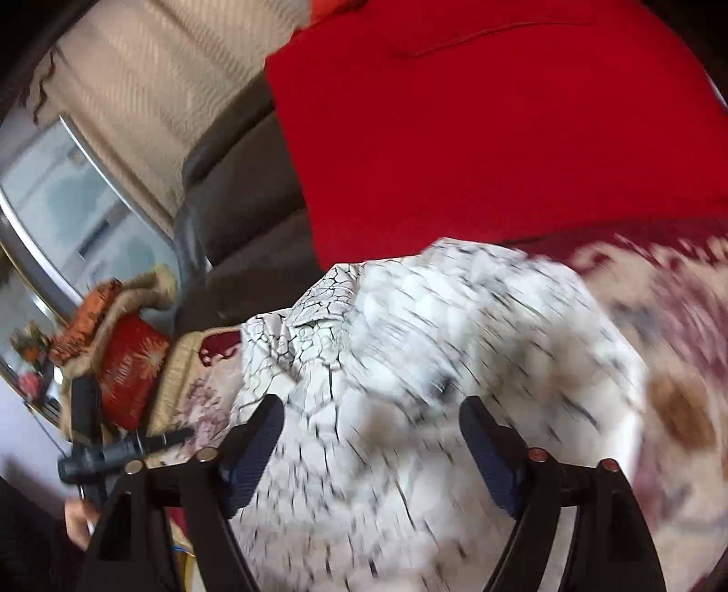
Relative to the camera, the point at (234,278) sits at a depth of 0.604 m.
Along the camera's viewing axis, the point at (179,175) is 0.730 m out.
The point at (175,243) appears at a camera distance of 0.812 m.
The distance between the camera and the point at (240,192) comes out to 0.544 m.
